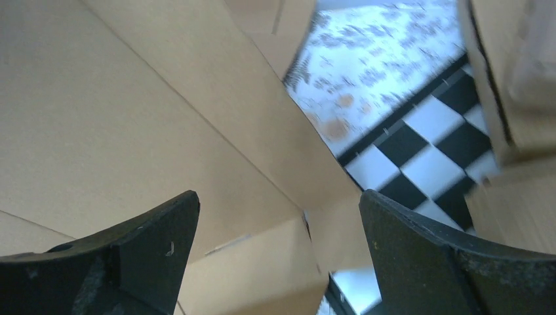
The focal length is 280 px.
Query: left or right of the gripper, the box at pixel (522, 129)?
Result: Right
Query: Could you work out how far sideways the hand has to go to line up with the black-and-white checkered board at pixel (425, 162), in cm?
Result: Right by 12.8 cm
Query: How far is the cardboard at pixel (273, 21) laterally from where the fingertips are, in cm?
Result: Left by 1.1 cm
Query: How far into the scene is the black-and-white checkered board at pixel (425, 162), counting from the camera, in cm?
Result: 24.8 cm
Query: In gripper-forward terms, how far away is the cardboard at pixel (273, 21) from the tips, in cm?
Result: 33.7 cm
